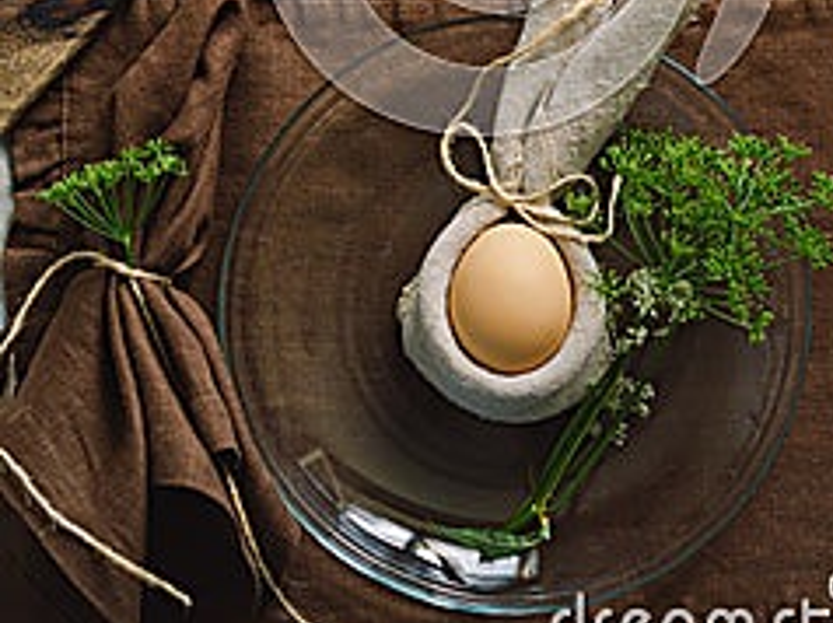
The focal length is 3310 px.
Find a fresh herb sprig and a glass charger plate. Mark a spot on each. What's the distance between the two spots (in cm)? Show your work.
Fresh herb sprig: at (673, 285), depth ~ 127.6 cm
Glass charger plate: at (418, 439), depth ~ 129.9 cm
Offset across the image ~ 11.8 cm
Depth offset = 129.9 - 127.6 = 2.3 cm
Distance = sqrt(offset across the image**2 + depth offset**2) = sqrt(11.8**2 + 2.3**2) = 12.0 cm
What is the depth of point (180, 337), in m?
1.274
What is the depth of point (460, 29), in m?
1.309
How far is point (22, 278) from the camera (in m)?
1.307
